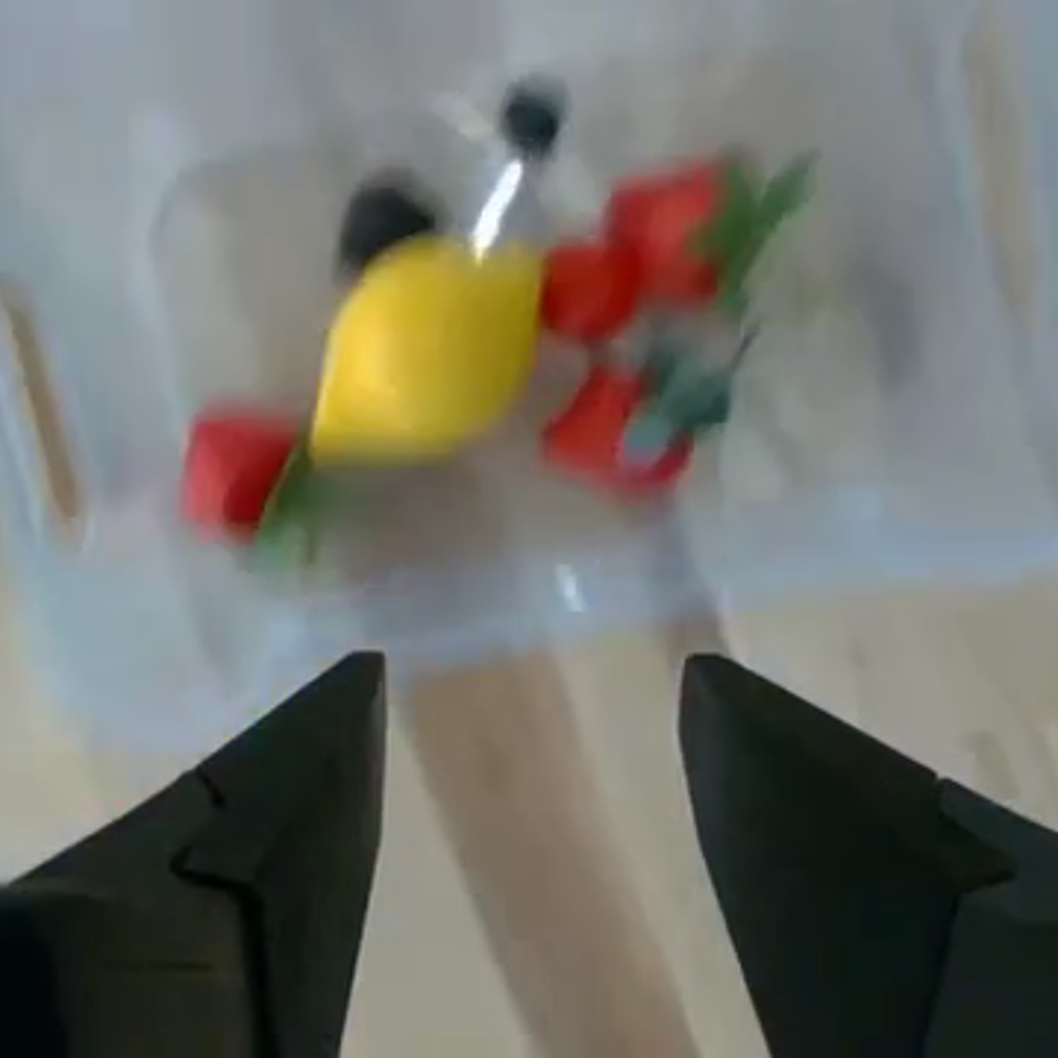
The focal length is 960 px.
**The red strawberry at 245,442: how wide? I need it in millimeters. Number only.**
22

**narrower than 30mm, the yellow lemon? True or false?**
false

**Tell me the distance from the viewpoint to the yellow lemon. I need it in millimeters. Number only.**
201

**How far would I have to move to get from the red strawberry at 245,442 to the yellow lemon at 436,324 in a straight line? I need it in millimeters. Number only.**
54

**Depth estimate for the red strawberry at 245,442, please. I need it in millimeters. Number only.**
220

